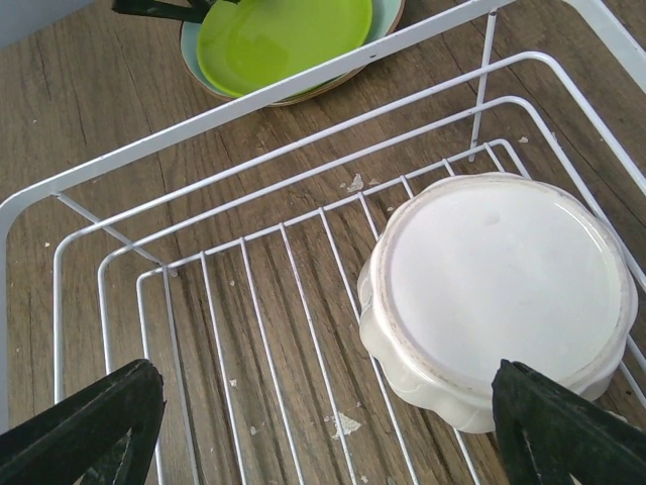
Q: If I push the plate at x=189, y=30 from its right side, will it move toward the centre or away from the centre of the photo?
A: Away from the centre.
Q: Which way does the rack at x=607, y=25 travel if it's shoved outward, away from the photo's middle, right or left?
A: Right.
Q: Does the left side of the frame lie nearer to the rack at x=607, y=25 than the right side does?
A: No.
